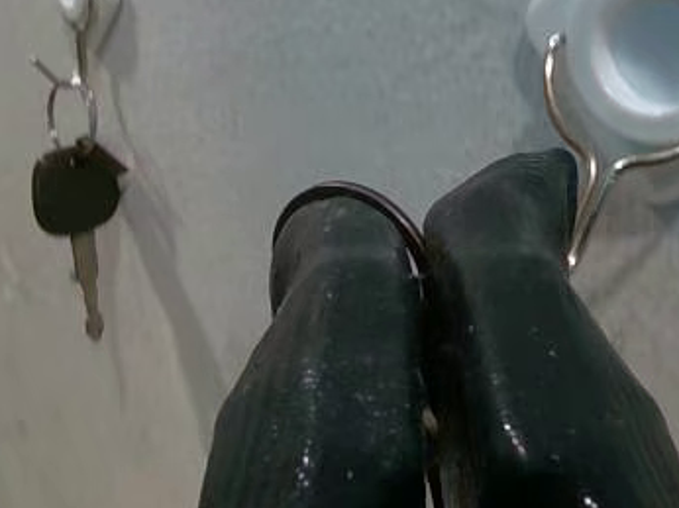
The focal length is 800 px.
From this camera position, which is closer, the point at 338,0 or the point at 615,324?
the point at 615,324

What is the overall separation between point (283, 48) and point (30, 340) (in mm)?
342

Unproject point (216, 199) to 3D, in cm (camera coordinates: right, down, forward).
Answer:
(-3.8, -1.8, 24.5)

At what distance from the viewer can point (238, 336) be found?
262mm

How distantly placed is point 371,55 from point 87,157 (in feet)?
0.50

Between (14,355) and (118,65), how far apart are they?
31.1 cm

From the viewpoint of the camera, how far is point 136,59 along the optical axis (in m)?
0.26

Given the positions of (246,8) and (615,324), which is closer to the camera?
(615,324)

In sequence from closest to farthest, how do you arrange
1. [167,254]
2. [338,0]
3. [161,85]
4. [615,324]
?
1. [615,324]
2. [338,0]
3. [161,85]
4. [167,254]

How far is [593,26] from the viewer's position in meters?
0.12

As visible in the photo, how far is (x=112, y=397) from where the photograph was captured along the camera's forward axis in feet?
1.25

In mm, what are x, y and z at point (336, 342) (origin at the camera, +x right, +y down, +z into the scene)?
(0, 7, 65)

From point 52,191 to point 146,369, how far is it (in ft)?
0.30

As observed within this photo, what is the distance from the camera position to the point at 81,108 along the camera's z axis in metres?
0.29

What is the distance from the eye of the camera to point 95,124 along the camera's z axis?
290 millimetres

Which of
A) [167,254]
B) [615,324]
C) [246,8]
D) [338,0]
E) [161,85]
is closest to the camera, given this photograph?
[615,324]

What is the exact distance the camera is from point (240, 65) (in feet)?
0.69

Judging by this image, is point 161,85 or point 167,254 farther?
point 167,254

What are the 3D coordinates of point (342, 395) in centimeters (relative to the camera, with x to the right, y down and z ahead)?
(0.0, 1.1, 6.1)

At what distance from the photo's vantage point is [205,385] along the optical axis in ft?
0.97

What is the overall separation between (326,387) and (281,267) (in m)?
0.03

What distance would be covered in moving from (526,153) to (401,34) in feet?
0.13

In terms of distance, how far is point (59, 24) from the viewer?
295mm
